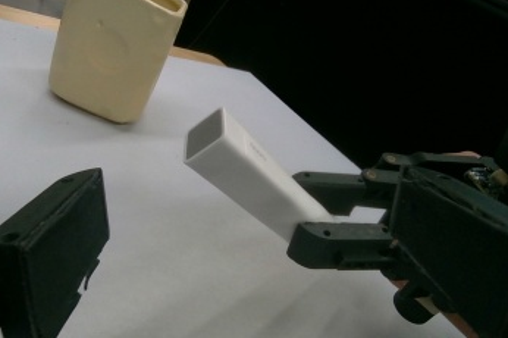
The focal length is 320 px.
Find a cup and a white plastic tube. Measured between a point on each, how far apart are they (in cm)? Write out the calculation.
Cup: pixel (121, 19), depth: about 22.5 cm
White plastic tube: pixel (228, 157), depth: about 11.0 cm
Gap in the image plane: about 12.2 cm
Depth gap = 22.5 - 11.0 = 11.5 cm
Distance = sqrt(gap in the image plane^2 + depth gap^2) = sqrt(12.2^2 + 11.5^2) = 16.8 cm
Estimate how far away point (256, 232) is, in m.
0.260
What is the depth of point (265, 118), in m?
0.485
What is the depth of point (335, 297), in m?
0.246
